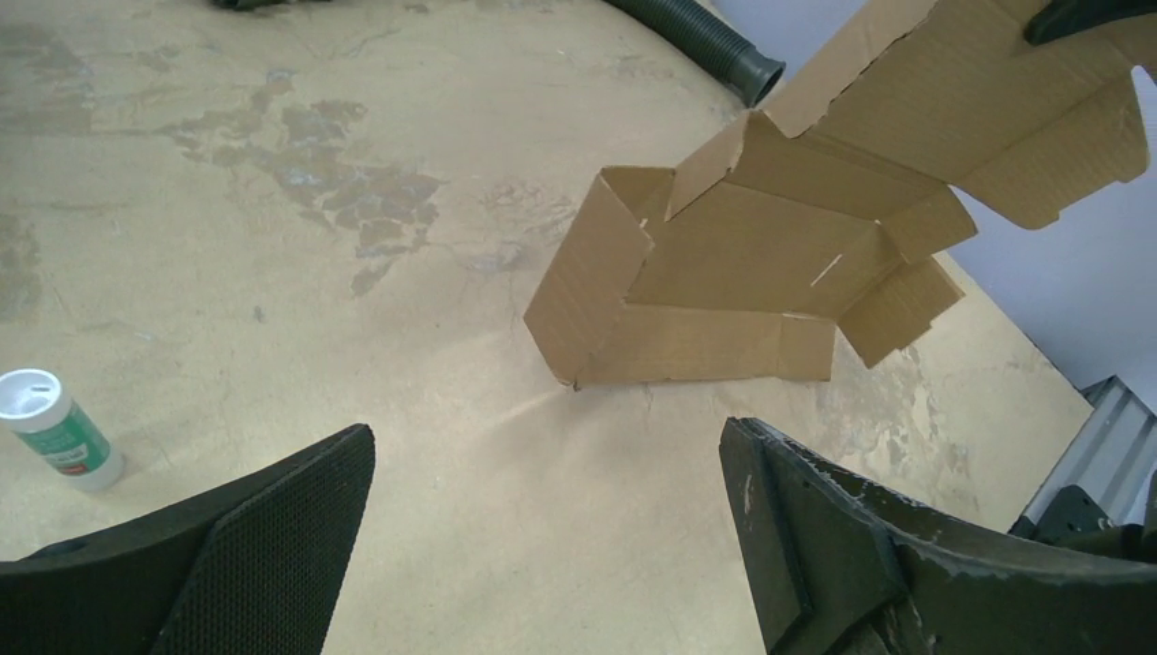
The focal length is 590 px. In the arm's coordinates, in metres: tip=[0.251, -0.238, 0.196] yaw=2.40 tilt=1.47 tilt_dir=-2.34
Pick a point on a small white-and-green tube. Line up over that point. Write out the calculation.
Small white-and-green tube: pixel (41, 415)
Spot straight below the gripper: (447, 587)
Offset right in the picture: about -0.156 m
Offset up in the picture: about 0.027 m
Picture right, in the arm's axes = (cos(yaw), sin(yaw)) = (cos(2.40), sin(2.40)) = (-0.737, 0.675)
Picture up, in the arm's axes = (-sin(yaw), cos(yaw)) = (-0.675, -0.737)
Move = offset right * picture right + offset up * picture up = -0.156 * (-0.737, 0.675) + 0.027 * (-0.675, -0.737) = (0.097, -0.125) m
Goal = tip + move = (0.251, -0.238) + (0.097, -0.125) = (0.348, -0.363) m
Length of the move = sqrt(0.097^2 + (-0.125)^2) = 0.158 m
Lined up to begin with (within 0.02 m)? 0.158 >= 0.02, so no
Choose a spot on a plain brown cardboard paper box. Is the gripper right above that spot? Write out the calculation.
Plain brown cardboard paper box: pixel (737, 251)
Spot straight below the gripper: (447, 587)
Offset right in the picture: about 0.125 m
Offset up in the picture: about 0.167 m
Picture right, in the arm's axes = (cos(yaw), sin(yaw)) = (cos(2.40), sin(2.40)) = (-0.737, 0.675)
Picture up, in the arm's axes = (-sin(yaw), cos(yaw)) = (-0.675, -0.737)
Move = offset right * picture right + offset up * picture up = 0.125 * (-0.737, 0.675) + 0.167 * (-0.675, -0.737) = (-0.205, -0.039) m
Goal = tip + move = (0.251, -0.238) + (-0.205, -0.039) = (0.046, -0.277) m
Length of the move = sqrt((-0.205)^2 + (-0.039)^2) = 0.209 m
Lined up (within 0.02 m)? 0.209 >= 0.02, so no
